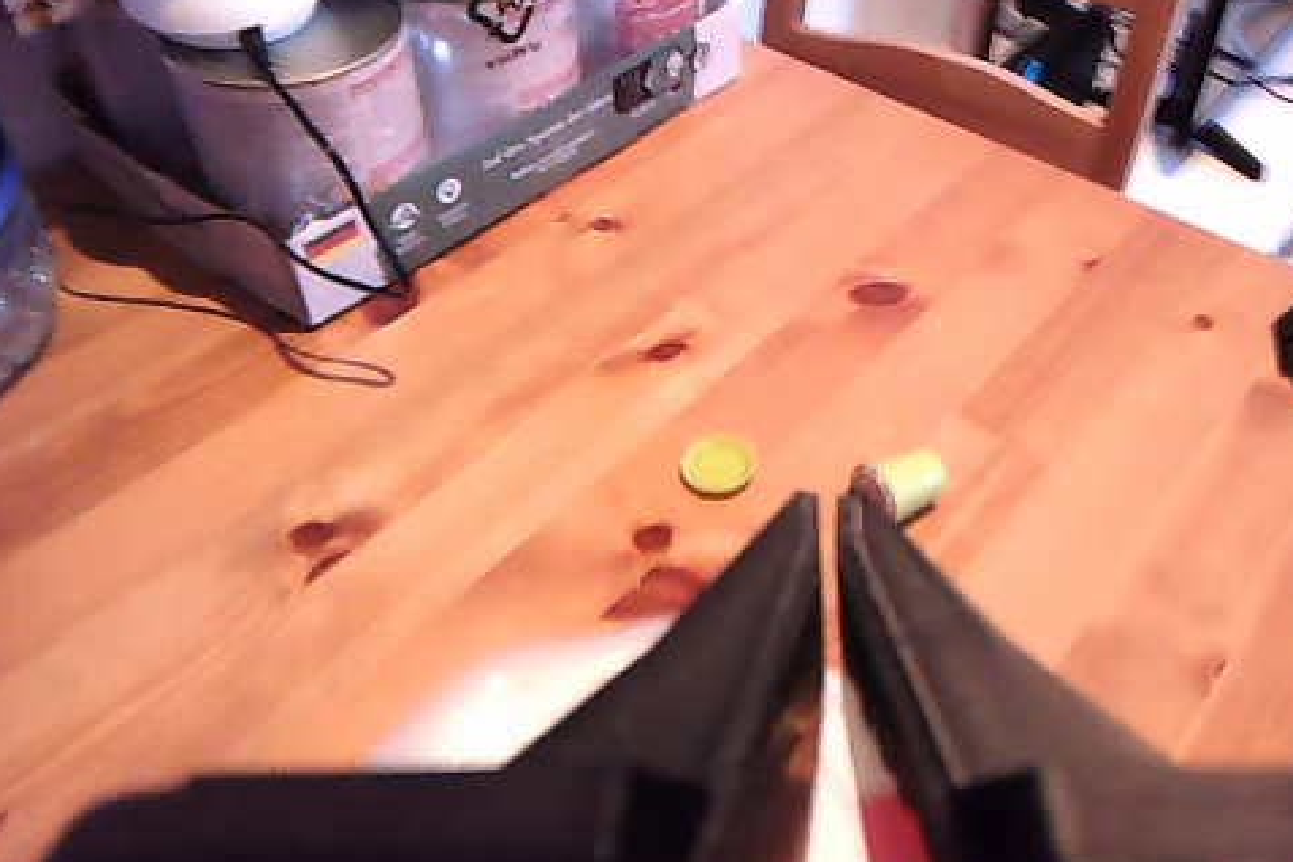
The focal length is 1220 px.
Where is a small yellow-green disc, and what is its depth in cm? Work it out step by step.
Position in the image: (722, 462)
Endpoints: (681, 467), (754, 467)
Span in the image = 754 - 681 = 73 px
Physical span ~ 3.0 cm
Distance = focal length * physical span / span in the image = 1220 * 3.0 / 73 = 50.1 cm
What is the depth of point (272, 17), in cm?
51.7
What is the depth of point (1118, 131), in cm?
95.2
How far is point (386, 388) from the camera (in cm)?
53.6
